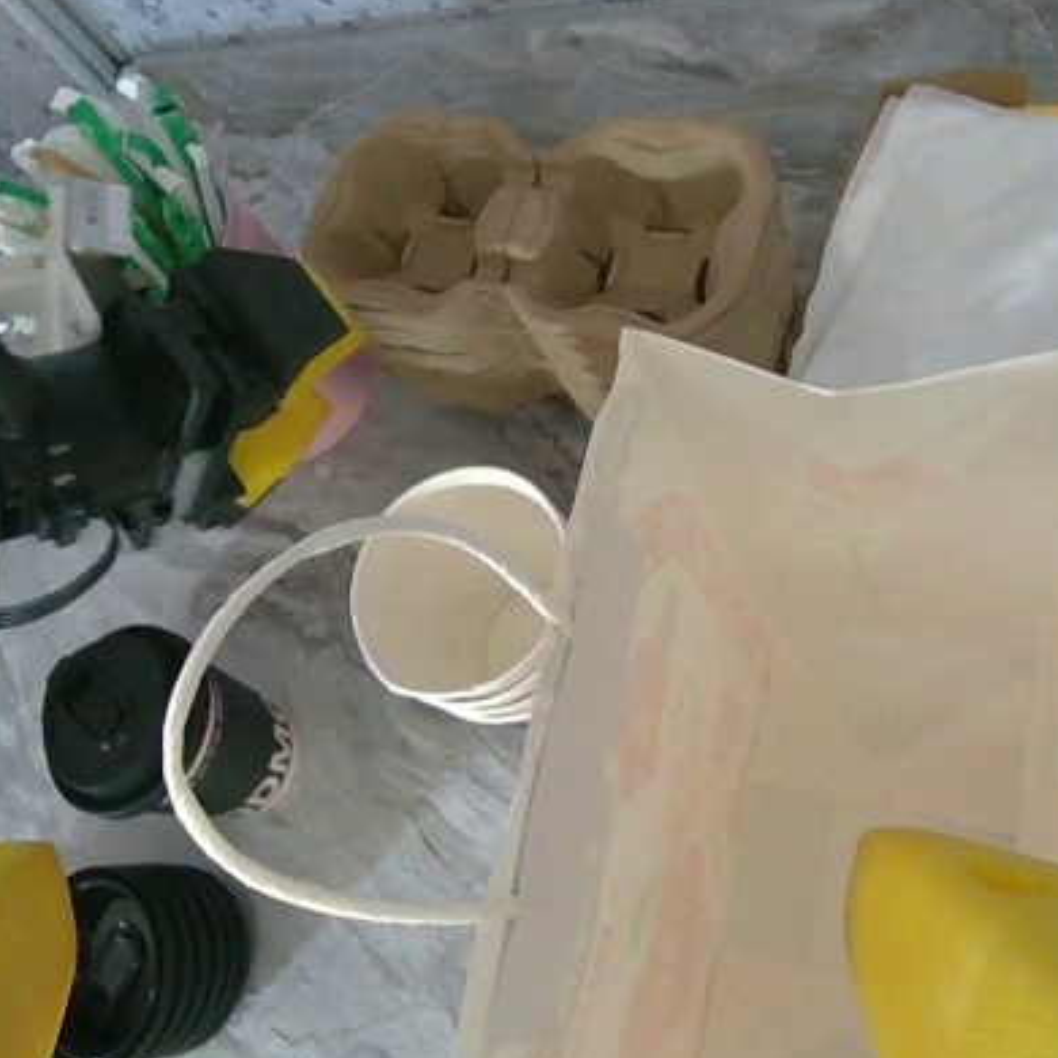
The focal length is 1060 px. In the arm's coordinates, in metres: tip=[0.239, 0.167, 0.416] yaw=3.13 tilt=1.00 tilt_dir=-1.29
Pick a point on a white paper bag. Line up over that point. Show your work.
White paper bag: at (826, 731)
Going straight down, the gripper lands at: (889, 1012)
Gap right in the picture ~ -0.004 m
Gap up in the picture ~ 0.111 m
Picture right, in the arm's axes = (cos(yaw), sin(yaw)) = (cos(3.13), sin(3.13)) = (-1.000, 0.012)
Picture up, in the arm's axes = (-sin(yaw), cos(yaw)) = (-0.012, -1.000)
Move = gap right * picture right + gap up * picture up = -0.004 * (-1.000, 0.012) + 0.111 * (-0.012, -1.000) = (0.003, -0.111) m
Target = tip + move = (0.239, 0.167) + (0.003, -0.111) = (0.242, 0.056) m
Length of the move = sqrt(0.003**2 + (-0.111)**2) = 0.111 m
Already lined up (within 0.02 m)? 0.111 >= 0.02, so no
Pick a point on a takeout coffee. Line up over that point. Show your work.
Takeout coffee: at (134, 731)
Going straight down, the gripper lands at: (889, 1012)
Gap right in the picture ~ -0.282 m
Gap up in the picture ~ 0.118 m
Picture right, in the arm's axes = (cos(yaw), sin(yaw)) = (cos(3.13), sin(3.13)) = (-1.000, 0.012)
Picture up, in the arm's axes = (-sin(yaw), cos(yaw)) = (-0.012, -1.000)
Move = gap right * picture right + gap up * picture up = -0.282 * (-1.000, 0.012) + 0.118 * (-0.012, -1.000) = (0.281, -0.121) m
Target = tip + move = (0.239, 0.167) + (0.281, -0.121) = (0.520, 0.046) m
Length of the move = sqrt(0.281**2 + (-0.121)**2) = 0.306 m
Already lined up (within 0.02 m)? 0.306 >= 0.02, so no
